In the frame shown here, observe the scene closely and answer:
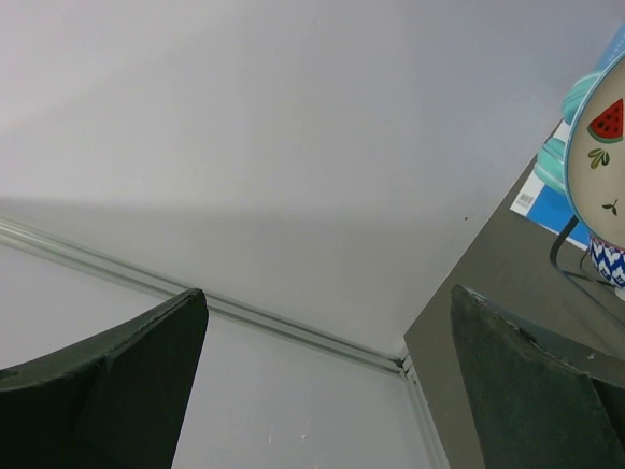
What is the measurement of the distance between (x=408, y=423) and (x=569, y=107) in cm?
58.4

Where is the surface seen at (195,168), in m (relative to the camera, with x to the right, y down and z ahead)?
(-0.188, -0.106, 0.682)

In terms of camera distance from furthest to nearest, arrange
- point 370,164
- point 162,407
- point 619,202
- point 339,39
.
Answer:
point 370,164, point 339,39, point 619,202, point 162,407

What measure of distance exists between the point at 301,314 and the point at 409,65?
48.4 cm

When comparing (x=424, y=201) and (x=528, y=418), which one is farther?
(x=424, y=201)

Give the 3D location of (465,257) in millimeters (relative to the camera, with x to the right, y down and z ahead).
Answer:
(280, 42, 762)

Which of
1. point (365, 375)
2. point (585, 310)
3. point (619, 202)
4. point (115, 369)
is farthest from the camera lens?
point (365, 375)

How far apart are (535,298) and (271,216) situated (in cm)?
42.7

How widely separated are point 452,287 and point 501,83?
35.6 cm

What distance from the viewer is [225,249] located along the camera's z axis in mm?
750

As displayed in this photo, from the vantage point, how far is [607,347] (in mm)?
452

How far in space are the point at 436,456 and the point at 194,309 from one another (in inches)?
26.89

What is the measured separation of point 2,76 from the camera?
611 millimetres

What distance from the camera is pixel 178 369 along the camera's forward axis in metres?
0.121

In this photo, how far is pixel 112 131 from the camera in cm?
65.1

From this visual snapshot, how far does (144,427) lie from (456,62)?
25.99 inches

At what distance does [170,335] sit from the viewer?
117 millimetres

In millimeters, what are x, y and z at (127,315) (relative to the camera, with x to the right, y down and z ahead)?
(-298, 131, 680)

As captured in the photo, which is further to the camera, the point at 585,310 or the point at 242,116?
the point at 242,116

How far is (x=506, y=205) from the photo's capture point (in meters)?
0.713

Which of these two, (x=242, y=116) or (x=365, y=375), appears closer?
(x=242, y=116)

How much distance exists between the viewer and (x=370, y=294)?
0.809 meters

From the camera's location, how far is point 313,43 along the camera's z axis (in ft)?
1.990
